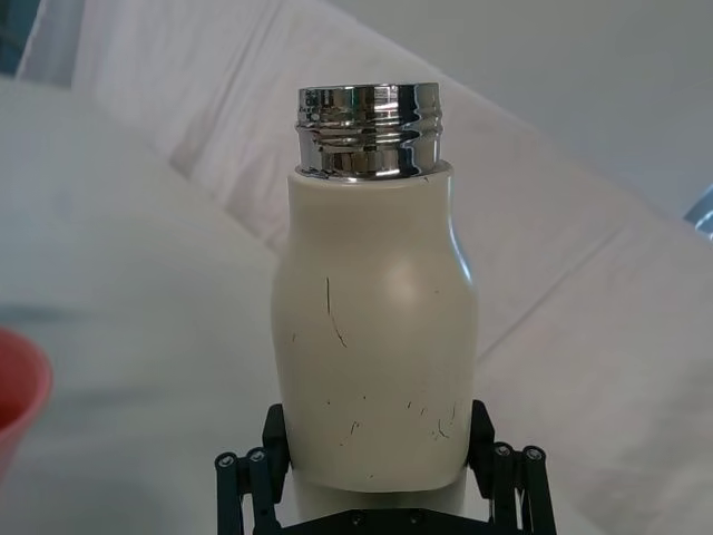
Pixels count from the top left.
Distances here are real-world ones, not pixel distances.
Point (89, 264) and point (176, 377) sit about 143 mm from each other.
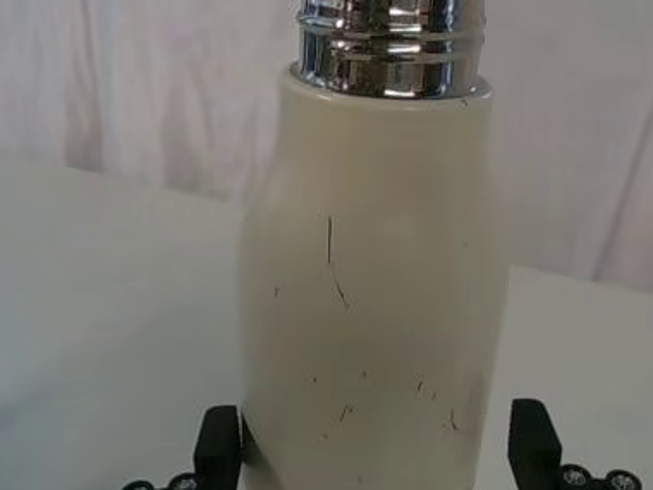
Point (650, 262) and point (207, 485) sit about 445 mm from each other.
